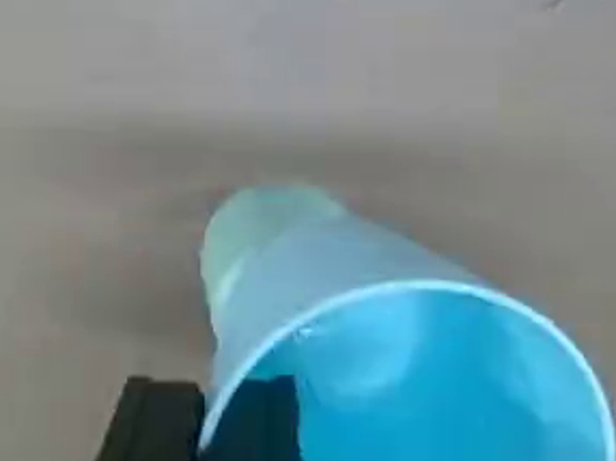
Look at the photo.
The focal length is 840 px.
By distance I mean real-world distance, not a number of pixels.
1. How far is the spot at <141, 270> located from the spot at <138, 240>?
1.5 centimetres
2. How far is the spot at <272, 63> located from the spot at <154, 80>?
5.4 centimetres
3. How far is the spot at <524, 158> located from the spot at <604, 274>?
7.0 centimetres
4. Estimate the distance from the camera to the spot at <141, 270>.
39.5 centimetres
